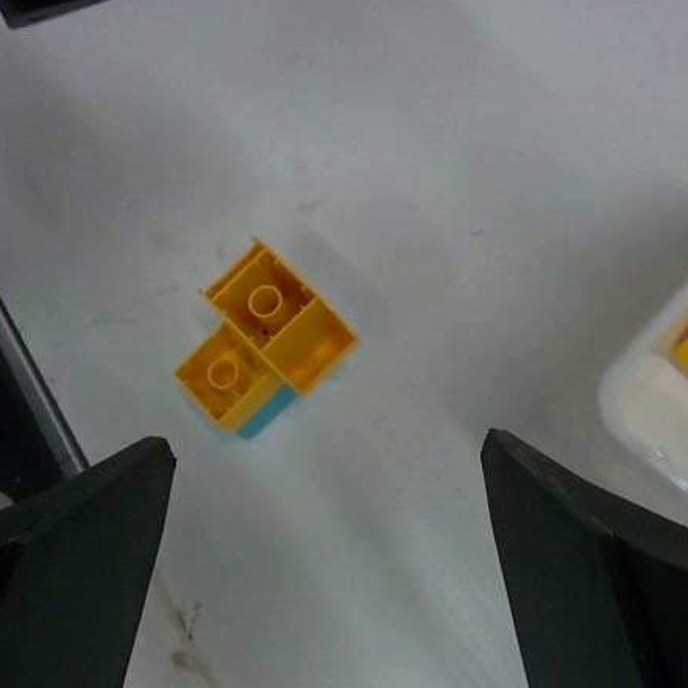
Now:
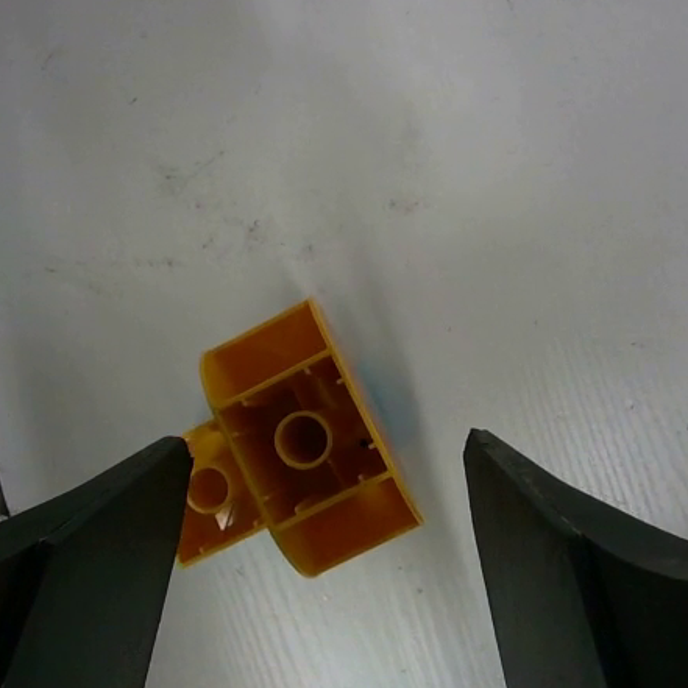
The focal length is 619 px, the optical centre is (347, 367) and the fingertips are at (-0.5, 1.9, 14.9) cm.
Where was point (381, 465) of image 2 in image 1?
[311, 295]
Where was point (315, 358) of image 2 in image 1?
[259, 254]
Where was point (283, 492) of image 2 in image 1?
[262, 334]
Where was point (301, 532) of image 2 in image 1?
[277, 345]
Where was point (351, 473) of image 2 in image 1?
[296, 307]
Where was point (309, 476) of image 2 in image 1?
[274, 319]
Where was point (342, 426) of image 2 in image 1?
[283, 284]
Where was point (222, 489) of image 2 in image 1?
[231, 368]
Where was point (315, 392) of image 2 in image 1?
[264, 273]
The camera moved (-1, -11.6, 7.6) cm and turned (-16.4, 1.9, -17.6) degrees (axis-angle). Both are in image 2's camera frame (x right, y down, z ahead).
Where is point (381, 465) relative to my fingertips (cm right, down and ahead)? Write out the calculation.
In image 1: (311, 295)
Lens distortion: small
Corrected for the turn = (311, 295) rotated by (16.4, -1.9, 17.6) degrees = (341, 95)
Parallax in y = 95 − 465 = -370 px
Pixels from centre = 95 − 367 = -272 px
Depth = (focal length × move down − pixels from centre × move ahead) ÷ parallax = (619 × (-11.6) − (-272) × 7.6) ÷ (-370) = (-7180.4 − (-2067.2)) ÷ (-370) = -5113.2 ÷ (-370) = 13.8 cm
Right of the camera = (x − centre x) × depth ÷ focal length = (381 − 347) × 13.8 ÷ 619 = 0.8 cm
Down from the camera = (y − centre y) × depth ÷ focal length = (465 − 367) × 13.8 ÷ 619 = 2.2 cm
Offset = (right, down, depth) − fingertips = (0.8, 2.2, 13.8) − (-0.5, 1.9, 14.9) = (1.3, 0.3, -1.1) cm
Between the fingers? yes
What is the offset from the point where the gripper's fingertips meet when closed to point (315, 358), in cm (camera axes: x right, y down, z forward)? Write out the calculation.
In image 1: (259, 254)
Lens distortion: small
Corrected for the turn = (259, 254) rotated by (16.4, -1.9, 17.6) degrees = (299, 29)
Parallax in y = 29 − 358 = -329 px
Pixels from centre = 29 − 367 = -338 px
Depth = (focal length × move down − pixels from centre × move ahead) ÷ parallax = (619 × (-11.6) − (-338) × 7.6) ÷ (-329) = (-7180.4 − (-2568.8)) ÷ (-329) = -4611.6 ÷ (-329) = 14.0 cm
Right of the camera = (x − centre x) × depth ÷ focal length = (315 − 347) × 14.0 ÷ 619 = -0.7 cm
Down from the camera = (y − centre y) × depth ÷ focal length = (358 − 367) × 14.0 ÷ 619 = -0.2 cm
Offset = (right, down, depth) − fingertips = (-0.7, -0.2, 14.0) − (-0.5, 1.9, 14.9) = (-0.2, -2.1, -0.9) cm
Between the fingers? no
